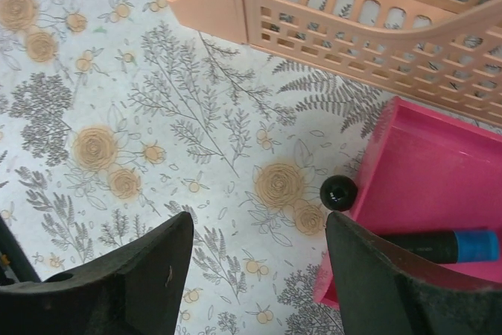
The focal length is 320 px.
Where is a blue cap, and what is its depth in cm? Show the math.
Position in the image: (477, 242)
Opposite edges: (457, 246), (498, 244)
Apparent size = sqrt((498 - 457)**2 + (246 - 244)**2) = 41 px
Real size ~ 3.3 cm
Depth = focal length * real size / apparent size = 320 * 3.3 / 41 = 25.8 cm
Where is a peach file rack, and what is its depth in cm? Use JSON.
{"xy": [471, 54], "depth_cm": 18.8}
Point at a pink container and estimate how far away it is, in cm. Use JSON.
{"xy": [449, 177], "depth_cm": 27.9}
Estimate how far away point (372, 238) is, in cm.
10.6
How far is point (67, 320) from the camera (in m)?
0.054
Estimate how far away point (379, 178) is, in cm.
28.4
